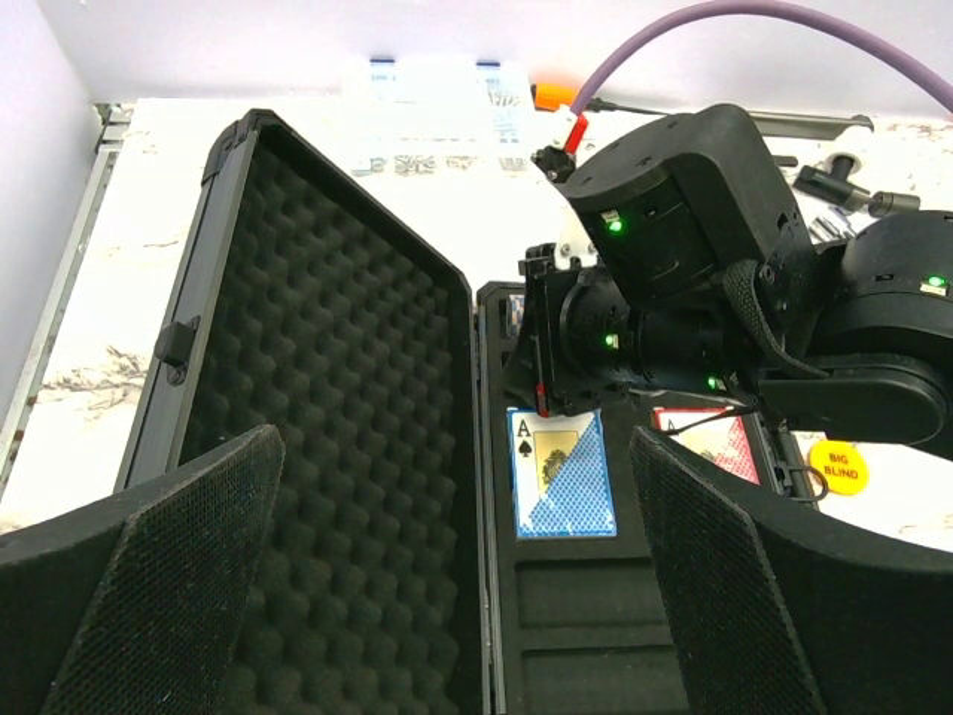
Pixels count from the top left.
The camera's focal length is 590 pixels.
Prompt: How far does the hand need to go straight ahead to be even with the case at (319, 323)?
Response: 16.0 centimeters

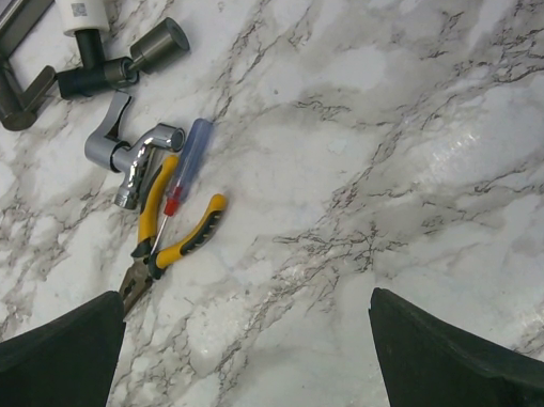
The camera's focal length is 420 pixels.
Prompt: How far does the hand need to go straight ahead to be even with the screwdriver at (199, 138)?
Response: 20.2 centimeters

